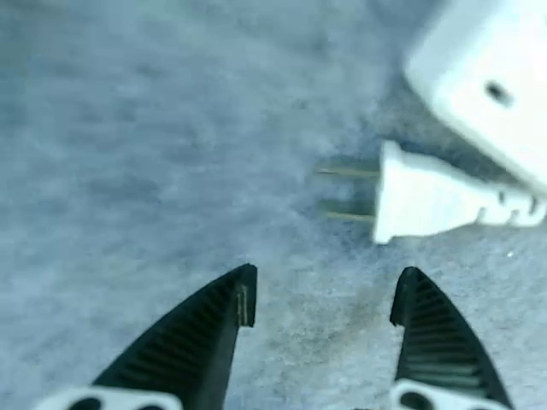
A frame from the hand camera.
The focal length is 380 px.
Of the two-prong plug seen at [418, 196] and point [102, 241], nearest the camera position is the two-prong plug seen at [418, 196].
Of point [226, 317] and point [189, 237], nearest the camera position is point [226, 317].
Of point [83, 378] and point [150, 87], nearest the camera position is point [150, 87].
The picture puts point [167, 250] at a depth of 12.8 cm.
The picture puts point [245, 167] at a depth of 11.1 cm.
